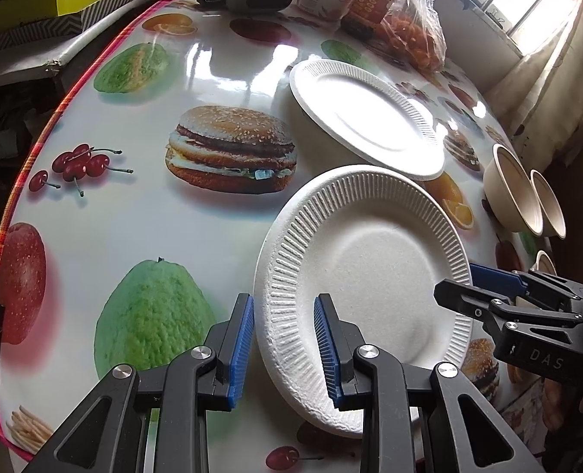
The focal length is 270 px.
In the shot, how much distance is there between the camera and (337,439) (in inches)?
4.94

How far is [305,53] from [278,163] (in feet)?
0.625

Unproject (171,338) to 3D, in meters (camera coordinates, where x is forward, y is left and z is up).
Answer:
(0.123, 0.063, -0.054)

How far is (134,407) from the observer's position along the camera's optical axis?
0.181ft

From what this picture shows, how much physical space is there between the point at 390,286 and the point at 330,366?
9.9cm

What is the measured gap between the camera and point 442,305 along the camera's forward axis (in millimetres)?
156

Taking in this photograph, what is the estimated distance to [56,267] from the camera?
0.111 m

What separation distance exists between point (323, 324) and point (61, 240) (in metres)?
0.156

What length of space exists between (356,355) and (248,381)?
0.253 ft

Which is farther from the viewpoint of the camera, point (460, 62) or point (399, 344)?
point (460, 62)

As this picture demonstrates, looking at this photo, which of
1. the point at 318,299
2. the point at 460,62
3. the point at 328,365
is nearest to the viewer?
the point at 328,365

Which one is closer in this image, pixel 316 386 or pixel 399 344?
pixel 316 386

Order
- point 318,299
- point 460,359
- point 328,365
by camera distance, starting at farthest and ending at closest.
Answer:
point 460,359 → point 318,299 → point 328,365

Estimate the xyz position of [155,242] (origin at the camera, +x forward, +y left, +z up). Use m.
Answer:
(0.139, 0.078, -0.004)

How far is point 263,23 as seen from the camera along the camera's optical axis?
10.89 inches

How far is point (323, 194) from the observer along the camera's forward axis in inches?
5.93

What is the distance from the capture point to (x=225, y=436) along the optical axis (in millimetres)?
110

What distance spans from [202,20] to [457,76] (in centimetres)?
59.1

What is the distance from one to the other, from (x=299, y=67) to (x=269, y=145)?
0.102 meters

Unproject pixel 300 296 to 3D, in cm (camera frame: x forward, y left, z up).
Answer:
(13.6, -0.5, -3.1)

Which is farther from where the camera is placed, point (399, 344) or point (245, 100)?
point (245, 100)

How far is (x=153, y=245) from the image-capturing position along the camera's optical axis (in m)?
0.138

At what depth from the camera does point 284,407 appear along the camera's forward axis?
126mm
